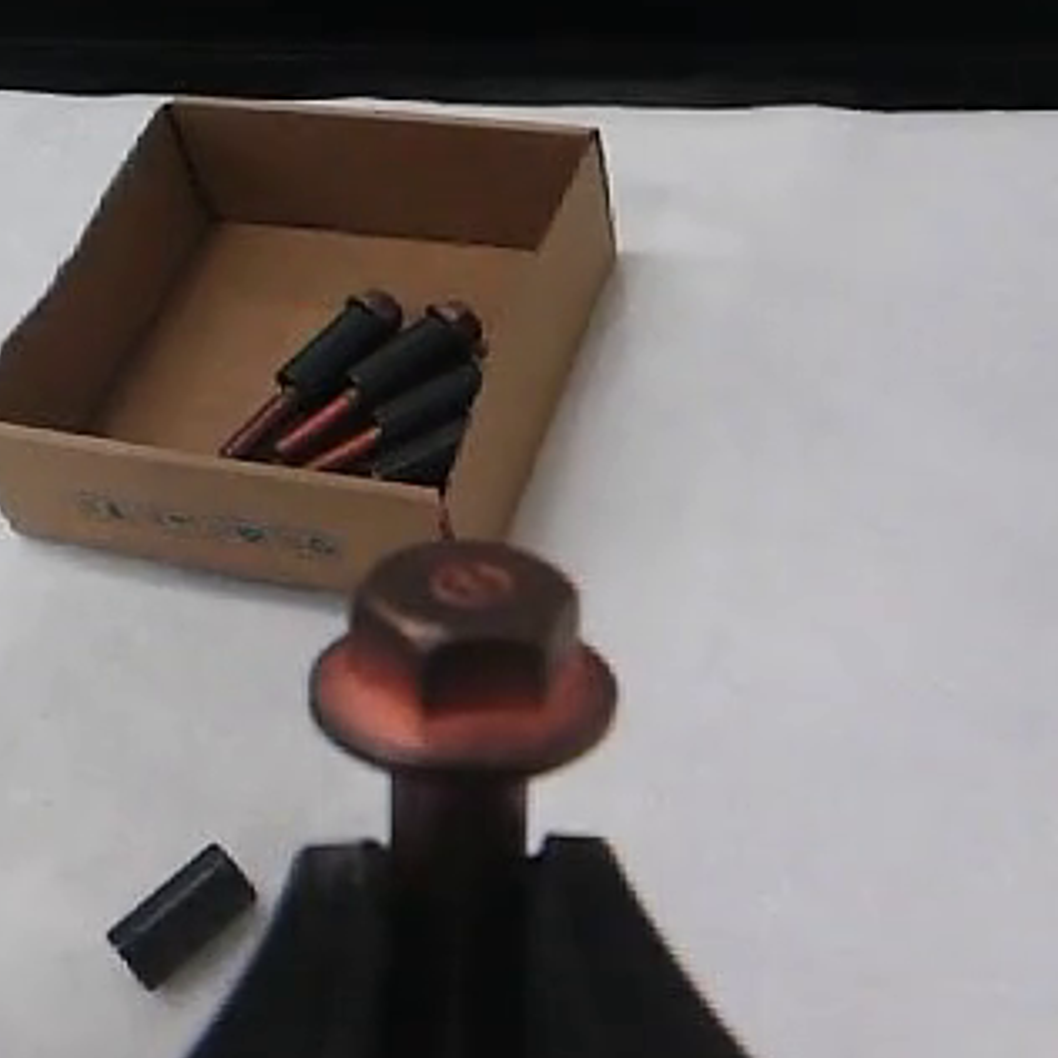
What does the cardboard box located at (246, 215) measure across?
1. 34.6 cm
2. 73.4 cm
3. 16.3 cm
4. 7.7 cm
3.
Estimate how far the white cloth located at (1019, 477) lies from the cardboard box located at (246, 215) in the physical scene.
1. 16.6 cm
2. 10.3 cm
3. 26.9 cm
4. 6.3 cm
3.
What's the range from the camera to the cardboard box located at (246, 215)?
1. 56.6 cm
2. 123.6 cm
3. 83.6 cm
1.
